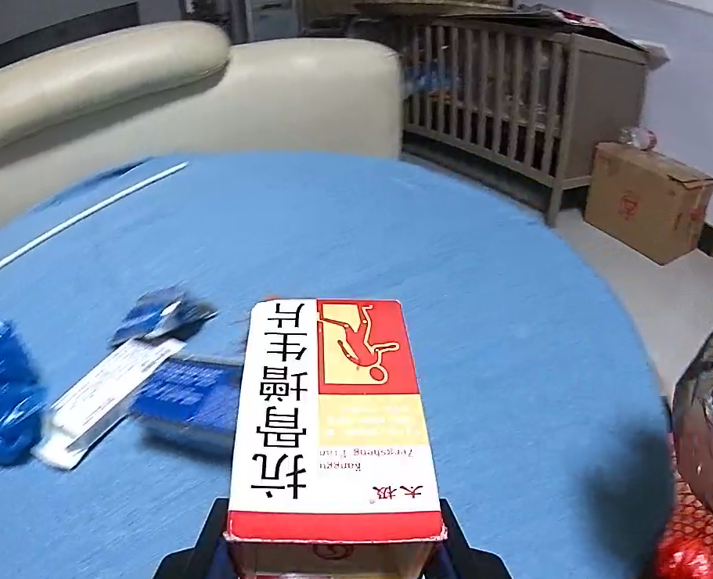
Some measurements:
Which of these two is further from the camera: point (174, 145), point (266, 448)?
point (174, 145)
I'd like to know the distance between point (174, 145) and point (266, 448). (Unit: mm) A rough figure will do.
787
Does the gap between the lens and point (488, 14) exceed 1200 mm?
Yes.
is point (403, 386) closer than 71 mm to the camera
No.
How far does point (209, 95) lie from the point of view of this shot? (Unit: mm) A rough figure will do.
768
